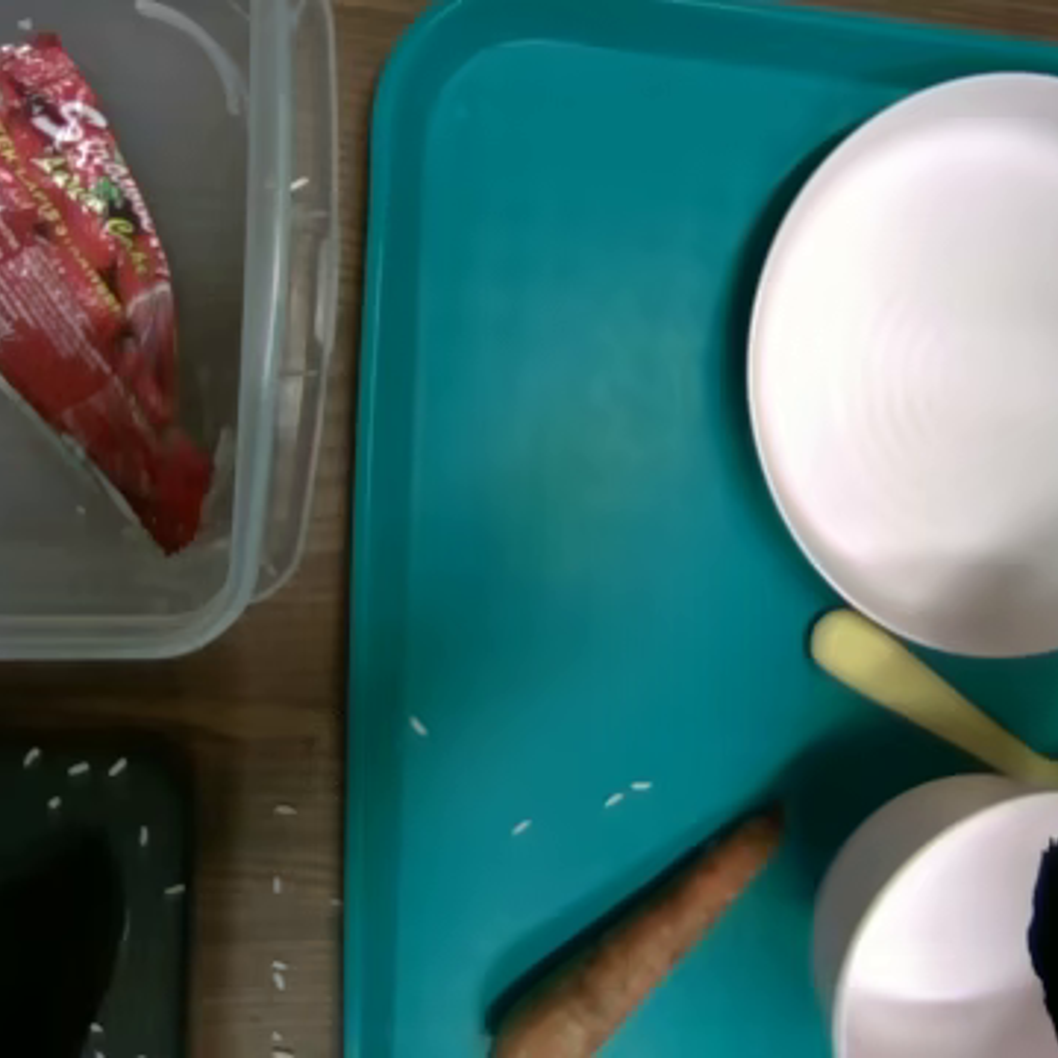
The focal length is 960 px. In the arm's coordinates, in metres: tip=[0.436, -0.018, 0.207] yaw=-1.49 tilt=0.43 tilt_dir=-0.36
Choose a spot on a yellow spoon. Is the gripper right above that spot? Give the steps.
Yellow spoon: pixel (856, 648)
Where the gripper would land: (448, 592)
Offset right in the picture ≈ 0.134 m
Offset up in the picture ≈ -0.019 m
Picture right, in the arm's axes = (cos(yaw), sin(yaw)) = (cos(-1.49), sin(-1.49)) = (0.081, -0.997)
Picture up, in the arm's axes = (-sin(yaw), cos(yaw)) = (0.997, 0.081)
Move = offset right × picture right + offset up × picture up = 0.134 × (0.081, -0.997) + (-0.019) × (0.997, 0.081) = (-0.008, -0.135) m
Target = tip + move = (0.436, -0.018) + (-0.008, -0.135) = (0.428, -0.153) m
Length of the move = √((-0.008)² + (-0.135)²) = 0.135 m
Lined up (within 0.02 m)? 0.135 ≥ 0.02, so no
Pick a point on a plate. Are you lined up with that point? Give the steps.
Plate: pixel (1006, 339)
Where the gripper would land: (448, 592)
Offset right in the picture ≈ 0.188 m
Offset up in the picture ≈ 0.085 m
Picture right, in the arm's axes = (cos(yaw), sin(yaw)) = (cos(-1.49), sin(-1.49)) = (0.081, -0.997)
Picture up, in the arm's axes = (-sin(yaw), cos(yaw)) = (0.997, 0.081)
Move = offset right × picture right + offset up × picture up = 0.188 × (0.081, -0.997) + 0.085 × (0.997, 0.081) = (0.100, -0.181) m
Target = tip + move = (0.436, -0.018) + (0.100, -0.181) = (0.536, -0.199) m
Length of the move = √(0.100² + (-0.181)²) = 0.207 m
Lined up (within 0.02 m)? 0.207 ≥ 0.02, so no
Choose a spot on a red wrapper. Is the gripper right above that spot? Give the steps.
Red wrapper: pixel (22, 239)
Where the gripper would land: (448, 592)
Offset right in the picture ≈ -0.114 m
Offset up in the picture ≈ 0.098 m
Picture right, in the arm's axes = (cos(yaw), sin(yaw)) = (cos(-1.49), sin(-1.49)) = (0.081, -0.997)
Picture up, in the arm's axes = (-sin(yaw), cos(yaw)) = (0.997, 0.081)
Move = offset right × picture right + offset up × picture up = -0.114 × (0.081, -0.997) + 0.098 × (0.997, 0.081) = (0.088, 0.122) m
Target = tip + move = (0.436, -0.018) + (0.088, 0.122) = (0.524, 0.104) m
Length of the move = √(0.088² + 0.122²) = 0.150 m
Lined up (within 0.02 m)? 0.150 ≥ 0.02, so no
